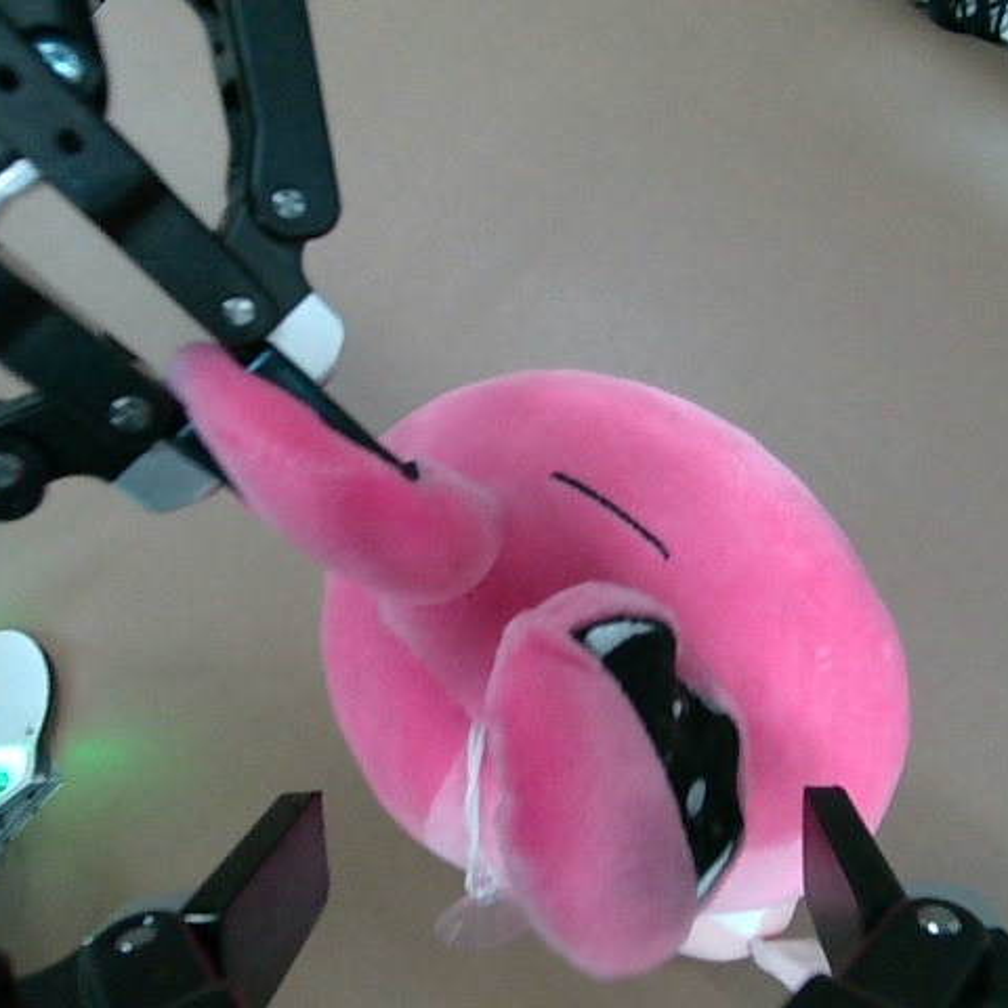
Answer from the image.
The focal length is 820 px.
1. Would nudging the pink toy leftward in the camera's view give it more room from the ear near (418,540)?
1. no
2. yes
1. no
2. If the pink toy drifted to the left in the image, would it gain clearance from the ear?
1. yes
2. no
2. no
